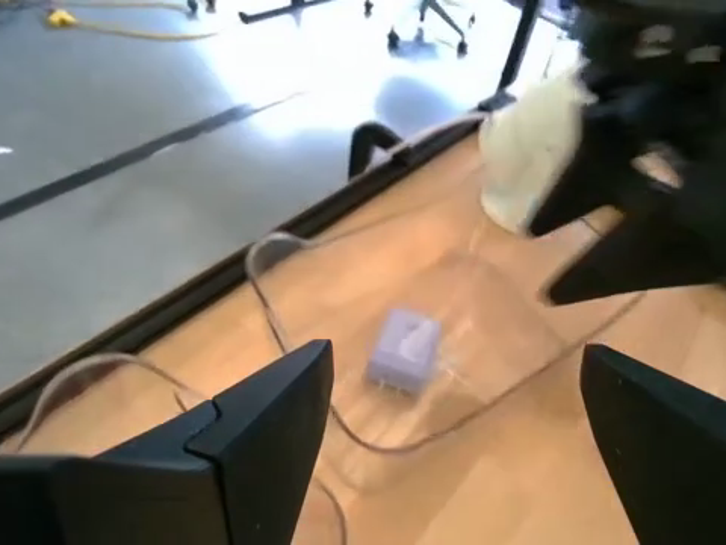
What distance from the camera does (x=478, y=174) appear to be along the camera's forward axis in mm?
571

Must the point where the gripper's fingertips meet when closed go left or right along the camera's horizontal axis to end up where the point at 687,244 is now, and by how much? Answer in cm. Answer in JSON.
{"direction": "right", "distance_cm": 11.4}

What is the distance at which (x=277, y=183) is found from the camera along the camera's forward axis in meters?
1.84

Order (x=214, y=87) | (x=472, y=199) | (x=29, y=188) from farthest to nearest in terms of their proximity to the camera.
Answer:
1. (x=214, y=87)
2. (x=29, y=188)
3. (x=472, y=199)

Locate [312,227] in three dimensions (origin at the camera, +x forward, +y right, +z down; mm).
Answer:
(473, -47, -42)

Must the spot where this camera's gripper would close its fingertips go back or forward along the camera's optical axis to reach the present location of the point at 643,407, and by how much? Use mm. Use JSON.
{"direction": "back", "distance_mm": 31}

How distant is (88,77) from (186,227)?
3.315 feet

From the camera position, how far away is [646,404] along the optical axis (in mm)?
76

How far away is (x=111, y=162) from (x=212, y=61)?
0.82 m

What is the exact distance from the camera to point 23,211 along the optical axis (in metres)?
1.64

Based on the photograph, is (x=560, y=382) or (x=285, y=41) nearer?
(x=560, y=382)

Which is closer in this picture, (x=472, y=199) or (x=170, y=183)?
(x=472, y=199)

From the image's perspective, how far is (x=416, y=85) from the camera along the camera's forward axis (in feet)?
8.00

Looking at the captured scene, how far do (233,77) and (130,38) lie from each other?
555mm

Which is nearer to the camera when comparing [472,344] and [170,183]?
[472,344]

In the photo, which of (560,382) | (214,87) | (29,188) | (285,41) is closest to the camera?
(560,382)

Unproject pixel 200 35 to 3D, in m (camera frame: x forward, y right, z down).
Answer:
(2.495, -0.793, -1.165)

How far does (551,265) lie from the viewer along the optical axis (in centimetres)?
49.0

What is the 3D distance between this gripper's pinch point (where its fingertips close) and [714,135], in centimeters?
16.7

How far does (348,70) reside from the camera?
2459 mm

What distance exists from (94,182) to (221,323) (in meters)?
1.59

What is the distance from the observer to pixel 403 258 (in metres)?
0.48

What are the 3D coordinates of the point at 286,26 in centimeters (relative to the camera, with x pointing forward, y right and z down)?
(267.3, -40.2, -131.6)

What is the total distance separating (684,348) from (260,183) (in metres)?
1.60

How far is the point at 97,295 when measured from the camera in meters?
1.45

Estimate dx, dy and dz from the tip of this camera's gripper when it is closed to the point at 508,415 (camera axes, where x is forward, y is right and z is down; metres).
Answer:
(0.270, 0.095, 0.093)

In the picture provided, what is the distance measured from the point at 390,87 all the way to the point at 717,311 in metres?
2.16
